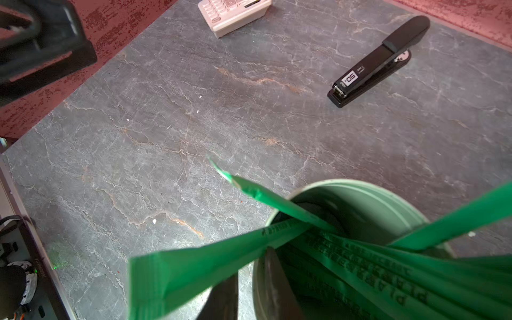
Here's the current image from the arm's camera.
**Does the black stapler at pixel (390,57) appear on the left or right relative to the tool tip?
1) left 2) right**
2)

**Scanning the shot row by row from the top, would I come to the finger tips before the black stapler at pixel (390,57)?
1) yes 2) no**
2)

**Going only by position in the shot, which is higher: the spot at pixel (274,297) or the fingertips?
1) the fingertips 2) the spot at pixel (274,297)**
1)

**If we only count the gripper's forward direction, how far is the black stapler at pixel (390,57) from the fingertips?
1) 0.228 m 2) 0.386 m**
1)

